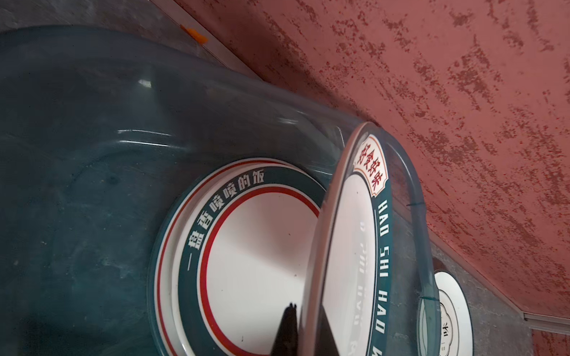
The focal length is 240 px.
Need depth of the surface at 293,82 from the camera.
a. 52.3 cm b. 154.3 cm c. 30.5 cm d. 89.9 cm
c. 30.5 cm
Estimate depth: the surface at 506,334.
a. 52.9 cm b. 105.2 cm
a. 52.9 cm
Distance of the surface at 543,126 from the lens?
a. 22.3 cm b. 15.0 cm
a. 22.3 cm
